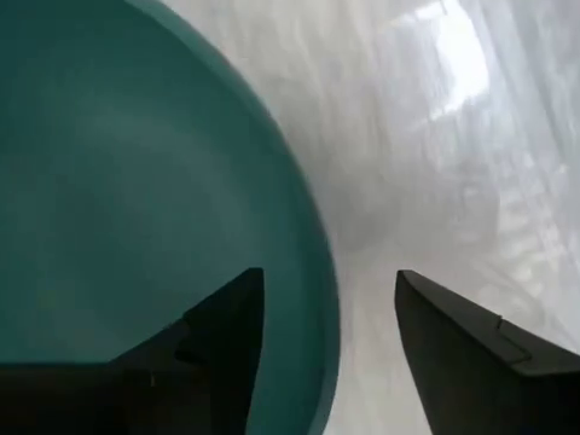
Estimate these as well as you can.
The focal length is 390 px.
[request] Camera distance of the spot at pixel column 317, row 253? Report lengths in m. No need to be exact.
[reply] Roughly 0.15 m.
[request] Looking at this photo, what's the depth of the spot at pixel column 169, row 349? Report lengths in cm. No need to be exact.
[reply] The camera is 6 cm from the spot at pixel column 169, row 349.
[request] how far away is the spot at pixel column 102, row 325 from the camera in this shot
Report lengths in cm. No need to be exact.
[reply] It's about 15 cm away.
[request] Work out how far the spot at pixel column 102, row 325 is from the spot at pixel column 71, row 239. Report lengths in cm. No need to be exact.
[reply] ~3 cm
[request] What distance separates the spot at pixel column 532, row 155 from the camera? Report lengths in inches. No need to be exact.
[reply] Around 5 in.
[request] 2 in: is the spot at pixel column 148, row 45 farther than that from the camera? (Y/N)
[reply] Y
